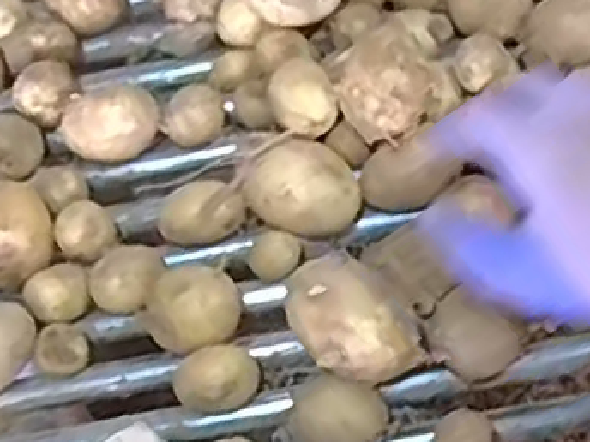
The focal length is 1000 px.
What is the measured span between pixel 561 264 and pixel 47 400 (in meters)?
0.281

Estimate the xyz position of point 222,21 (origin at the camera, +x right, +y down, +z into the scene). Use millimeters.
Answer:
(-42, -116, 584)

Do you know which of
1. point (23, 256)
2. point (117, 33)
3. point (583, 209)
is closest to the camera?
point (583, 209)

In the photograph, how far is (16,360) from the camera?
0.499m

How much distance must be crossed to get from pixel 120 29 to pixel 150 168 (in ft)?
0.336

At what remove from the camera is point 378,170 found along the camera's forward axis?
1.738 ft

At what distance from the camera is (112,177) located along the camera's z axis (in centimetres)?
57.8

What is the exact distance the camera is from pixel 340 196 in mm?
523

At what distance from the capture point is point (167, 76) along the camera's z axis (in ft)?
2.046

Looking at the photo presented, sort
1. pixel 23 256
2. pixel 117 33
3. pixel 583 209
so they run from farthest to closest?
1. pixel 117 33
2. pixel 23 256
3. pixel 583 209

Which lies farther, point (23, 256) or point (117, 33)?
point (117, 33)

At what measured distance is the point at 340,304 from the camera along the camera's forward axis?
0.461 m

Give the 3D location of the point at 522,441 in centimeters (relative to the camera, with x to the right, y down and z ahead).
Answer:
(11.3, 11.0, 49.1)

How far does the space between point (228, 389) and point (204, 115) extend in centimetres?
16.2

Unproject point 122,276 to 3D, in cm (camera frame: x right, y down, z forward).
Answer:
(-8.8, 2.9, 51.0)

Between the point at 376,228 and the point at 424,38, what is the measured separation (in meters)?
0.114

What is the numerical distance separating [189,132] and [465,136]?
19.8 centimetres

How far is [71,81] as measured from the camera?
57.4 centimetres

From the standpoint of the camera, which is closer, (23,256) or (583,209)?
(583,209)

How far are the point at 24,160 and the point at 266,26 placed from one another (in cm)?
15.7

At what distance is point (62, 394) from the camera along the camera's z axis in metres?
0.518

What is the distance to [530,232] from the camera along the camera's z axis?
1.256 ft
